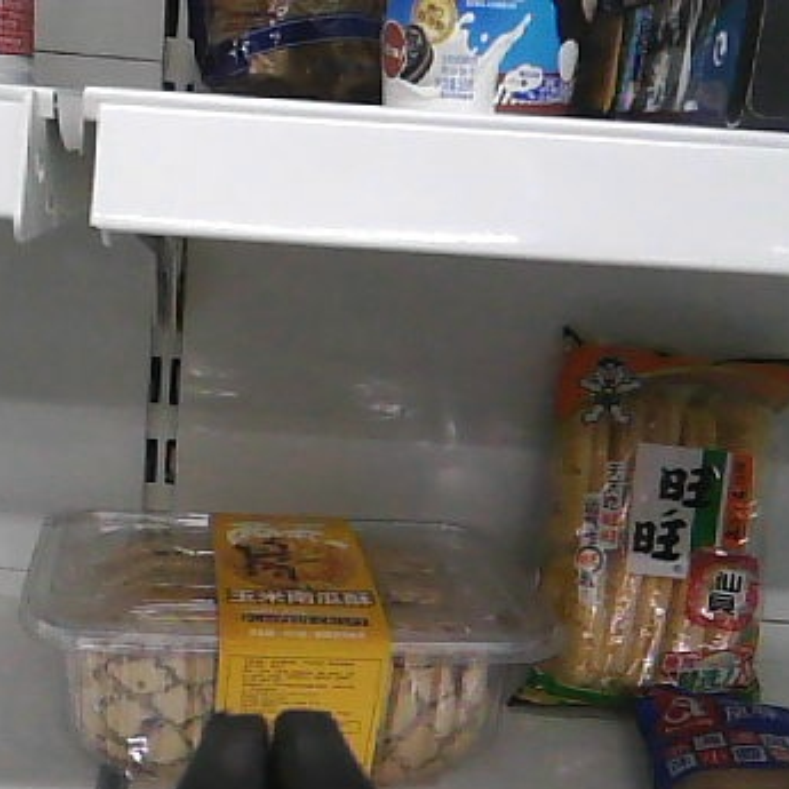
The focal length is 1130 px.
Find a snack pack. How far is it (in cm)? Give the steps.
Location: (648, 577)
Opposite edges: (648, 685), (682, 357)
Apparent size = √((682 - 648)² + (685 - 357)²) = 330 px
Actual size ≈ 17.7 cm
Depth = focal length · actual size / apparent size = 1130 · 17.7 / 330 = 60.6 cm
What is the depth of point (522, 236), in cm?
25.5
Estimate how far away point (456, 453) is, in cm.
66.6
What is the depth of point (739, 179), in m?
0.26
